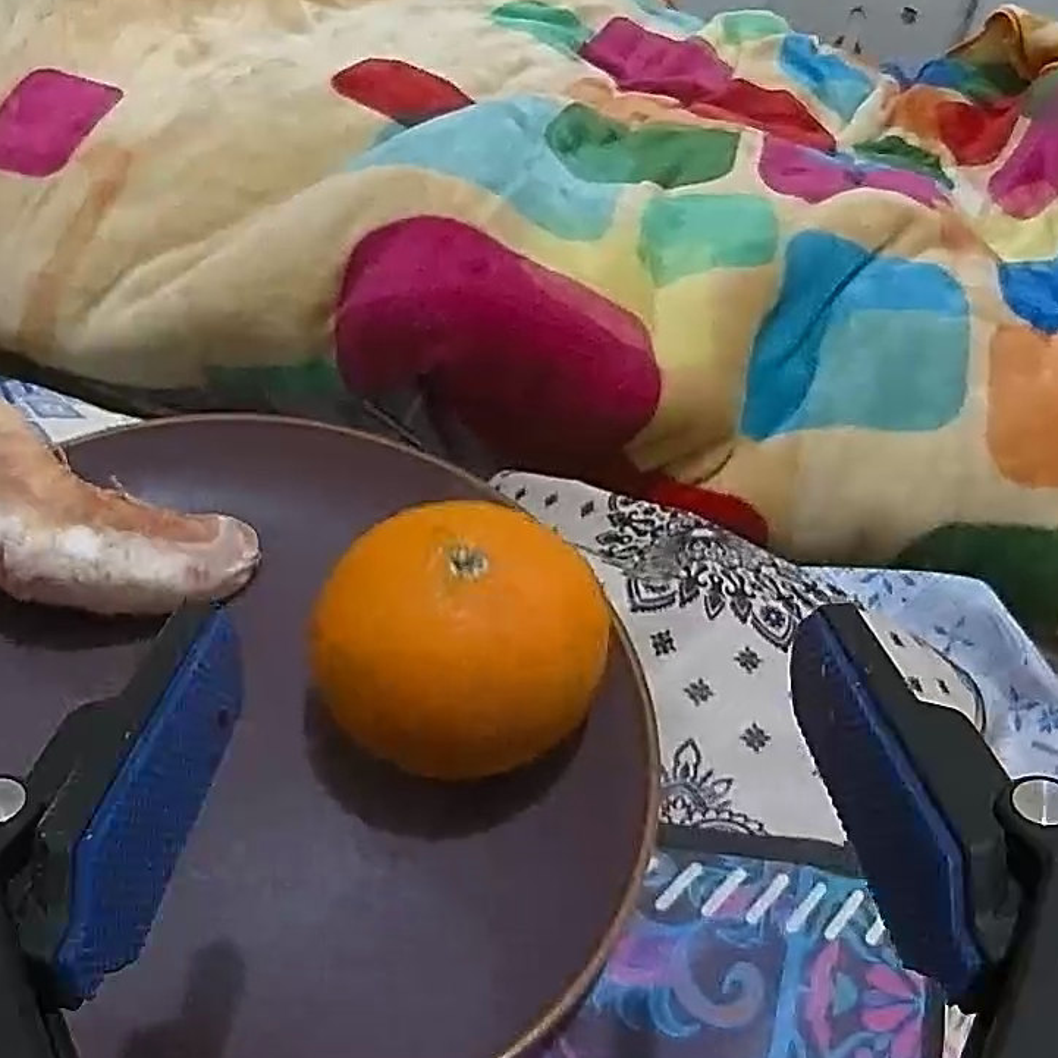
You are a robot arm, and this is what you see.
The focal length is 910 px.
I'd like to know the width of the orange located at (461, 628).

2.4 inches

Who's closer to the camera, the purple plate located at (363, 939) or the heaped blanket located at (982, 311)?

the purple plate

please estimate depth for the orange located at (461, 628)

6.7 inches

